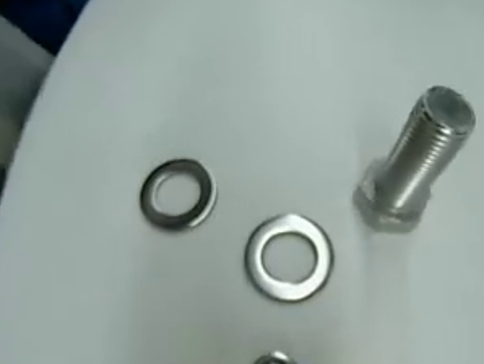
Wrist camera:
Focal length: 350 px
The gripper is over the small washer at (x=286, y=225) and must go to the large bolt at (x=390, y=197). Which way across the image should it move, left or right?
Right.
If you stood behind the lens, would the large bolt at (x=390, y=197) be on your right compared to the small washer at (x=286, y=225)?
Yes.
